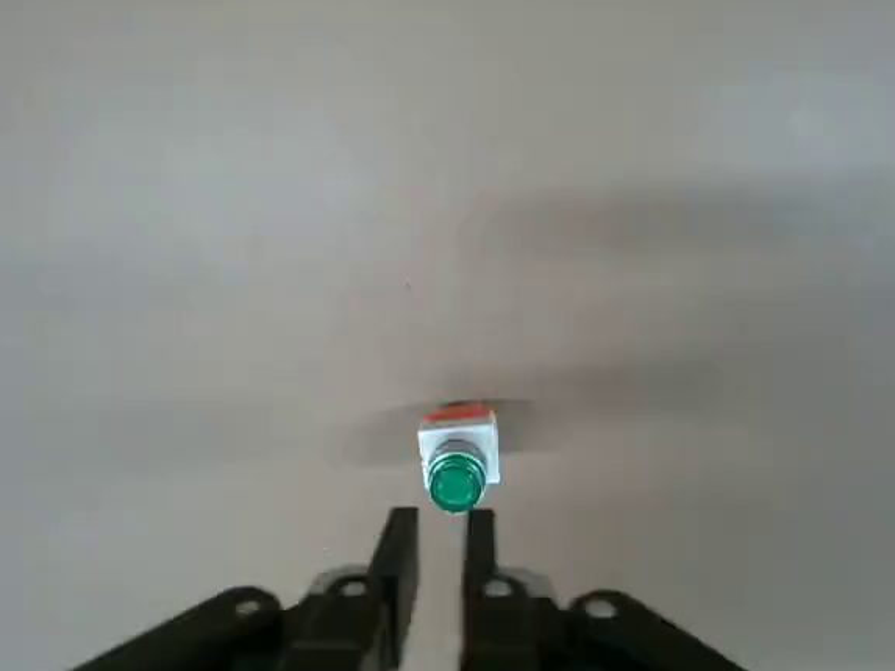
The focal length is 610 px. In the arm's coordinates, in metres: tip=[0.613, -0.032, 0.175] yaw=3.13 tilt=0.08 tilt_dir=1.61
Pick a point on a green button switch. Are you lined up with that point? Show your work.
Green button switch: pixel (458, 457)
Going straight down, the gripper lands at: (464, 372)
Error right in the image ≈ -0.001 m
Error up in the image ≈ -0.021 m
Image right, in the arm's axes = (cos(yaw), sin(yaw)) = (cos(3.13), sin(3.13)) = (-1.000, 0.012)
Image up, in the arm's axes = (-sin(yaw), cos(yaw)) = (-0.012, -1.000)
Move = error right · image right + error up · image up = -0.001 · (-1.000, 0.012) + (-0.021) · (-0.012, -1.000) = (0.001, 0.021) m
New position = tip + move = (0.613, -0.032) + (0.001, 0.021) = (0.614, -0.011) m
Distance to move = √(0.001² + 0.021²) = 0.021 m
Lined up (within 0.02 m)? 0.021 ≥ 0.02, so no
